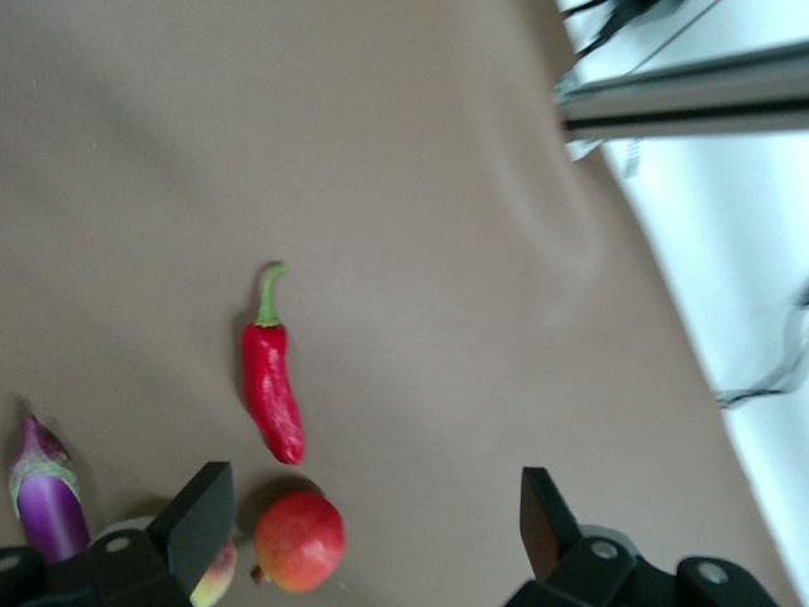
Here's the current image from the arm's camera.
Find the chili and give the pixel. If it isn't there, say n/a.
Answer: column 273, row 390
